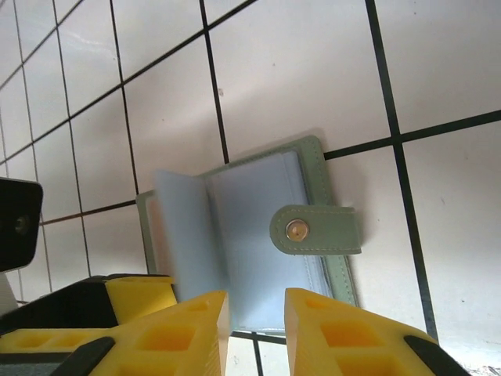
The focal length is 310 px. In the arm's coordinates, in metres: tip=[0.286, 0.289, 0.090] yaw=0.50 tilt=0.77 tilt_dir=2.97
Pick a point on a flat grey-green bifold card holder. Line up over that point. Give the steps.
Flat grey-green bifold card holder: pixel (329, 235)
Spot straight below the gripper: (345, 258)
Offset right in the image ≈ -0.003 m
Offset up in the image ≈ 0.013 m
Image right, in the arm's axes = (cos(yaw), sin(yaw)) = (cos(0.50), sin(0.50)) = (0.878, 0.479)
Image up, in the arm's axes = (-sin(yaw), cos(yaw)) = (-0.479, 0.878)
Move = offset right * image right + offset up * image up = -0.003 * (0.878, 0.479) + 0.013 * (-0.479, 0.878) = (-0.009, 0.010) m
Goal = tip + move = (0.286, 0.289) + (-0.009, 0.010) = (0.277, 0.299) m
Distance to move = sqrt((-0.009)^2 + 0.010^2) = 0.013 m
Lined up before the move (within 0.02 m)? 0.013 < 0.02, so yes
